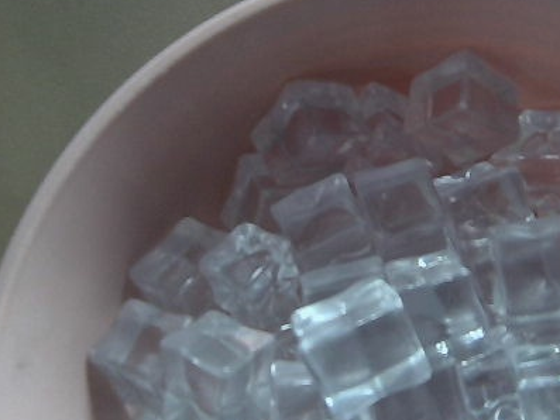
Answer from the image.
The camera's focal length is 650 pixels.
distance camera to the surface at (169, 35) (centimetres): 23.4
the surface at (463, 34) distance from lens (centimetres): 15.9
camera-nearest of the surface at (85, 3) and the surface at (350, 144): surface at (350, 144)
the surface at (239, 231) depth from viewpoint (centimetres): 18.1
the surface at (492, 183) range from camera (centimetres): 17.2
